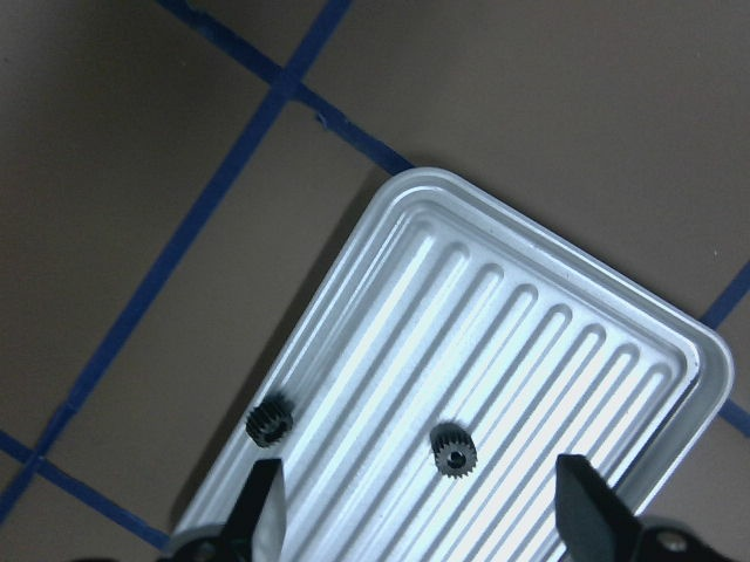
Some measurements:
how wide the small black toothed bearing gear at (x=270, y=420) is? 25 mm
